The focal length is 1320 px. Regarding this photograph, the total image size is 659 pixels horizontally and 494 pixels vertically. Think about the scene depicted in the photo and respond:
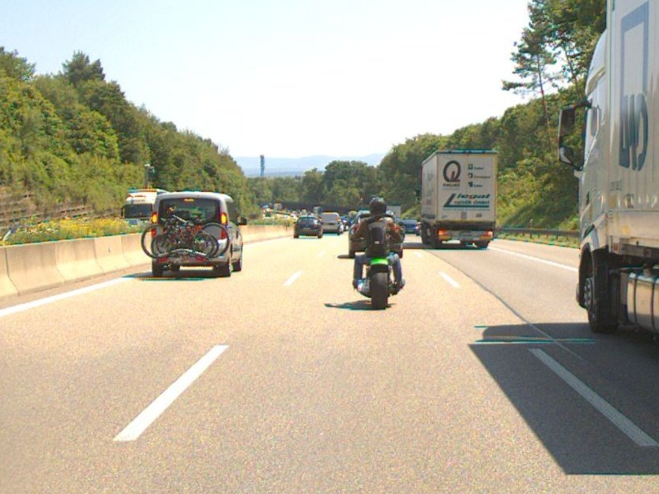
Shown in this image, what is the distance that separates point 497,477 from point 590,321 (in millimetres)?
11093

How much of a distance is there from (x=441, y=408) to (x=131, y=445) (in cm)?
270

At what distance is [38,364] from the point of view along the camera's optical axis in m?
13.0

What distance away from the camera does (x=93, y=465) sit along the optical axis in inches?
314

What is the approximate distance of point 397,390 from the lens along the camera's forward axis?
36.5 ft

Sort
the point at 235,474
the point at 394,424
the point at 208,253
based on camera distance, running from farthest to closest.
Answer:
the point at 208,253 → the point at 394,424 → the point at 235,474

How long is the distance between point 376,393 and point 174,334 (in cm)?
546

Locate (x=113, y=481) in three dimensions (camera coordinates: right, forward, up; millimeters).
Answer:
(-1204, 7494, -1252)

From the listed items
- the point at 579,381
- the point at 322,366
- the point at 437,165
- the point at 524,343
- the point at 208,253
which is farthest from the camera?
the point at 437,165

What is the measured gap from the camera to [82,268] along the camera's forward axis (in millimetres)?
28214

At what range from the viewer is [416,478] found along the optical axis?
24.9 ft

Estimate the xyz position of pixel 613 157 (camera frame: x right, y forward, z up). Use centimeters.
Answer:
(331, 1513, 99)

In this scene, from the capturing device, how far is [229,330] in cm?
1670

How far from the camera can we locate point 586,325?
1751 centimetres

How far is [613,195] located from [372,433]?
7.17m

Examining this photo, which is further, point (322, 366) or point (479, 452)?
point (322, 366)

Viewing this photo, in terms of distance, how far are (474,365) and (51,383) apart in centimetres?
414

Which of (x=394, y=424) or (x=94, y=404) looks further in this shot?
(x=94, y=404)

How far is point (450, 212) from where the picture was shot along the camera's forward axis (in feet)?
179

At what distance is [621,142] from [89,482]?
8.64 m

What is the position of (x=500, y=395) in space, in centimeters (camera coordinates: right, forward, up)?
(143, 1097, -118)

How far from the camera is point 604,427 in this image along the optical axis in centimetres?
925

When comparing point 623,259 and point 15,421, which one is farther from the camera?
point 623,259
